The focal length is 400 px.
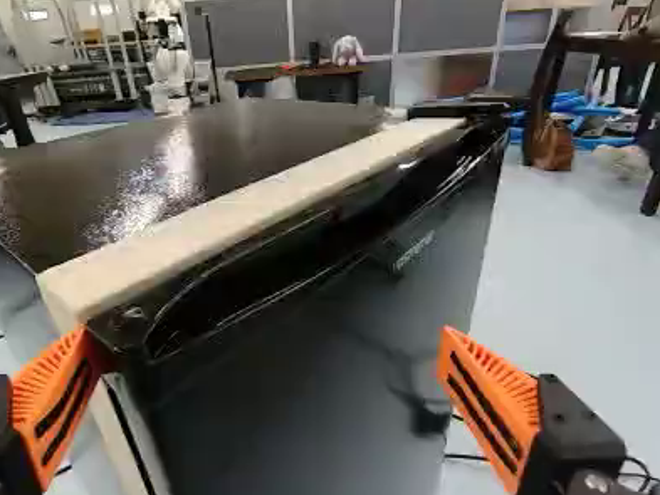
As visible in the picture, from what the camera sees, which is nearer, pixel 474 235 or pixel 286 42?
pixel 474 235

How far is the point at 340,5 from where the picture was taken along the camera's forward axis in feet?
10.497

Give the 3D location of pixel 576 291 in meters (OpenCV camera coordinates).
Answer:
(0.898, 0.164, 1.599)

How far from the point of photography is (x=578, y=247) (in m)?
1.903

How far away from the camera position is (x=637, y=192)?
2468 millimetres

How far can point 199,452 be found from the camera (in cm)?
19.6

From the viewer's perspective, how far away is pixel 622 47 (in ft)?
7.456

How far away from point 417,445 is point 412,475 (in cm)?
5.9

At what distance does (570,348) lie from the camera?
1.326 metres

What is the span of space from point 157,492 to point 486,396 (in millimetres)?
180

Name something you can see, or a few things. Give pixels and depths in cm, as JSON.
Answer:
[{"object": "closed door", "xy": [313, 422], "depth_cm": 28.2}]

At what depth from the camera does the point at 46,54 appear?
16.721 ft

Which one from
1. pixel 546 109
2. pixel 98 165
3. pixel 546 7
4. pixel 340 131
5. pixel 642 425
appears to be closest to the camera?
pixel 98 165

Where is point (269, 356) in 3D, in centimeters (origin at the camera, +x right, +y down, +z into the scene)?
(-3.4, 6.1, 21.9)

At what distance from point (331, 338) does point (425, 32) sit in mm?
3775

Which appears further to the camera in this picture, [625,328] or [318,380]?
[625,328]

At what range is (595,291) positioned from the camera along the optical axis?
1601mm

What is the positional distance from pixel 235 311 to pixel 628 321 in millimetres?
1634
